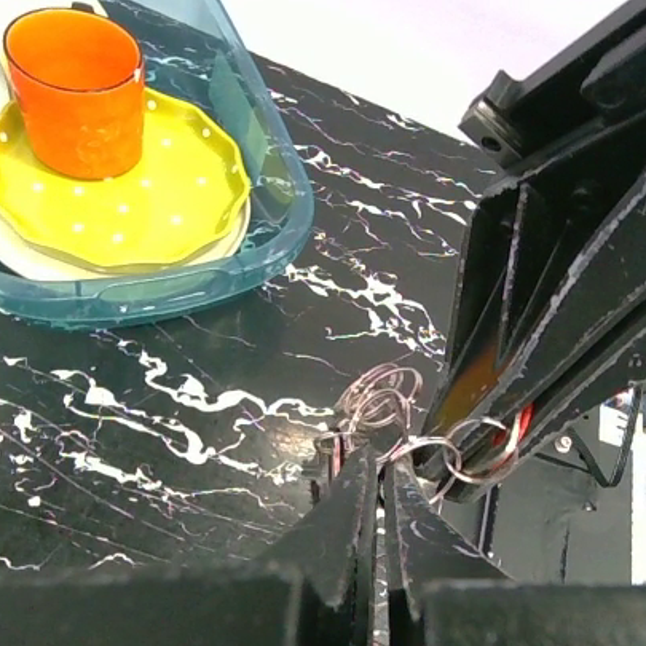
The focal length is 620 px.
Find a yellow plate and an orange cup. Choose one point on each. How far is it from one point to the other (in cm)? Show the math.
Yellow plate: at (152, 214), depth: about 48.3 cm
Orange cup: at (74, 61), depth: about 45.2 cm
Gap across the image: about 11.4 cm
Depth gap = 48.3 - 45.2 = 3.1 cm
Total distance = sqrt(gap across the image^2 + depth gap^2) = sqrt(11.4^2 + 3.1^2) = 11.8 cm
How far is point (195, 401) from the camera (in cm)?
44.4
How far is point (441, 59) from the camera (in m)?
0.669
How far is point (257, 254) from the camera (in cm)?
41.8
